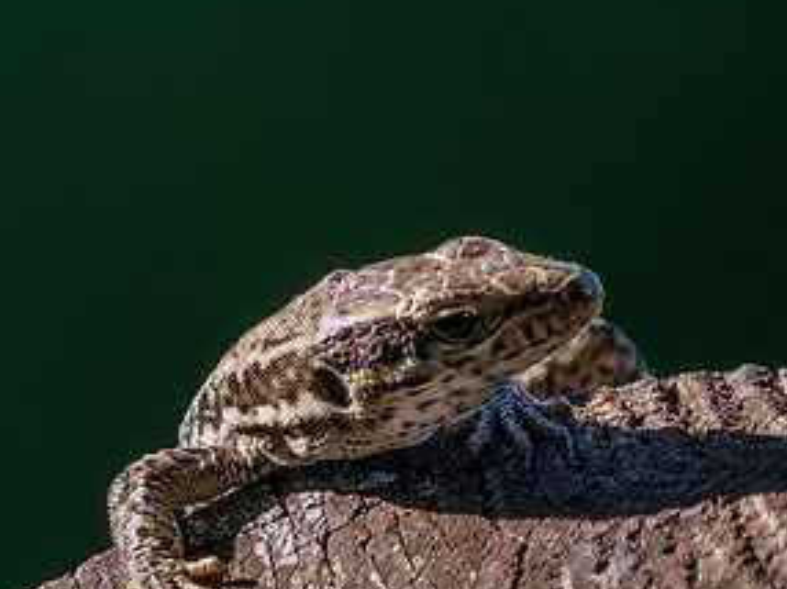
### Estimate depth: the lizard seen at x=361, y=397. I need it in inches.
Around 4.9 inches.

